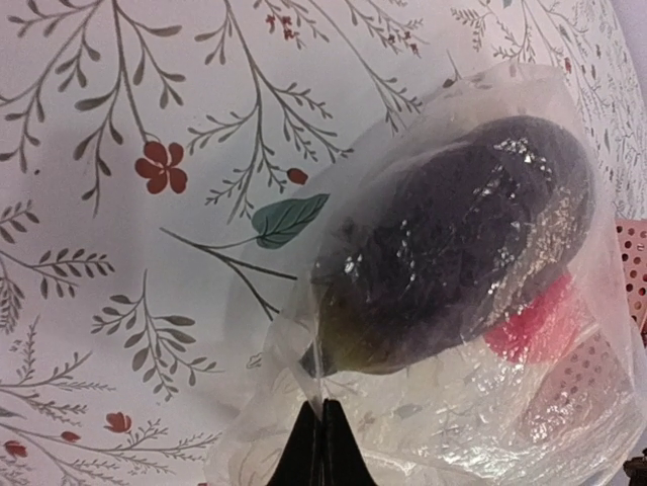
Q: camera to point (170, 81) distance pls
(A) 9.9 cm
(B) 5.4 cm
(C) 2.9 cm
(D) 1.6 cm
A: (A) 9.9 cm
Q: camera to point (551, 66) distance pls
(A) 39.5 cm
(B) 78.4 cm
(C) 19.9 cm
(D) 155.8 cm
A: (C) 19.9 cm
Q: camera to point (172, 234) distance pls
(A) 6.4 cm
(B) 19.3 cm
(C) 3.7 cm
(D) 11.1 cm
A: (D) 11.1 cm
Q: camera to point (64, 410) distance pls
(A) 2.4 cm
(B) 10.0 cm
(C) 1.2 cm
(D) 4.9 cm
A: (B) 10.0 cm
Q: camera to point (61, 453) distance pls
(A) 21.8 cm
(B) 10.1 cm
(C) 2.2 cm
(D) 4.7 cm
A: (B) 10.1 cm
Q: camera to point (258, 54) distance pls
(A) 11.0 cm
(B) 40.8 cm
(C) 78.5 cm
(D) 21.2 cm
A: (A) 11.0 cm
